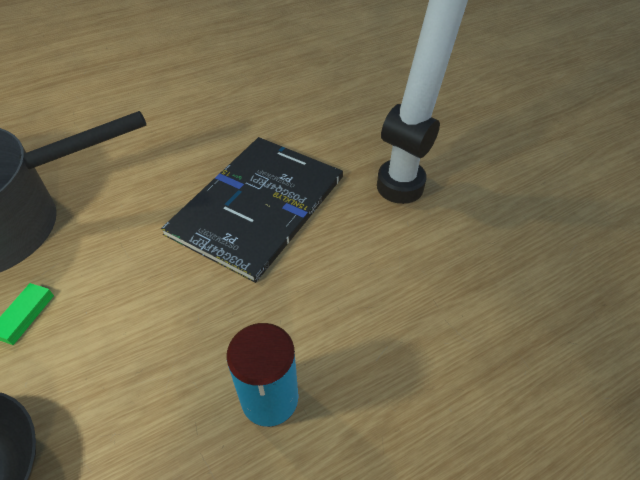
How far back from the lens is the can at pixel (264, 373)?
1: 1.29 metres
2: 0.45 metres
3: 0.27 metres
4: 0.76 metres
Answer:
2: 0.45 metres
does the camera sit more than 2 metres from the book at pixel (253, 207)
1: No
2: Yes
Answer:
1: No
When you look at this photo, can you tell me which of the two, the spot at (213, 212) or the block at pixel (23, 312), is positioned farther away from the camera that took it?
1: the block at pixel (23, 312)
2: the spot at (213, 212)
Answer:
2: the spot at (213, 212)
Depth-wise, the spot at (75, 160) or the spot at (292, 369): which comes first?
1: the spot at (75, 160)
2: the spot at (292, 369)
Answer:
2: the spot at (292, 369)
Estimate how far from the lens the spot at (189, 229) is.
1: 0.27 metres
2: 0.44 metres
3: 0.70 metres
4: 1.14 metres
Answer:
3: 0.70 metres
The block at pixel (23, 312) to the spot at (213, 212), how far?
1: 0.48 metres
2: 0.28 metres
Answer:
2: 0.28 metres
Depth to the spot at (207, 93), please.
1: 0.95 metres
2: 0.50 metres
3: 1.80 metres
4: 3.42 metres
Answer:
1: 0.95 metres
